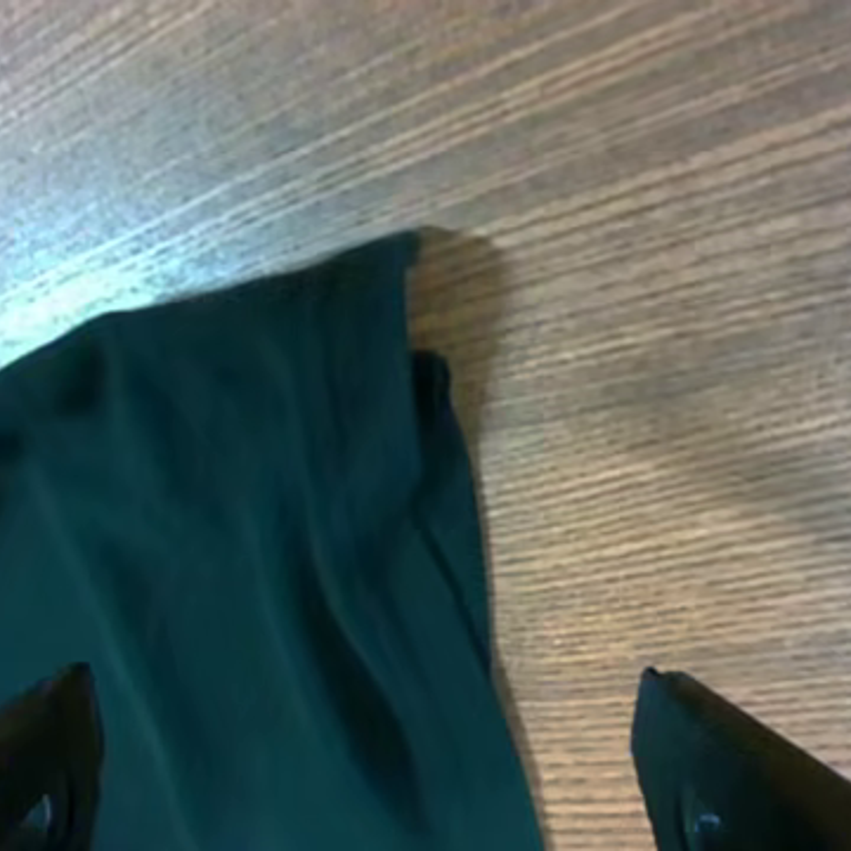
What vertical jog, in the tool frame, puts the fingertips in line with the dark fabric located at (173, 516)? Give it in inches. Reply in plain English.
In the gripper frame, the vertical correction needed to align with the dark fabric located at (173, 516) is 1.1 inches down.

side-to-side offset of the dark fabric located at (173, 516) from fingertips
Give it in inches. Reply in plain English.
Seen from the wrist camera, the dark fabric located at (173, 516) is offset from the fingertips by 2.1 inches left.

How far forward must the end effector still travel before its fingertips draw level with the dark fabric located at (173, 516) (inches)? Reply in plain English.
Moving straight along its axis, the tool tip reaches the level of the dark fabric located at (173, 516) after 3.6 inches.

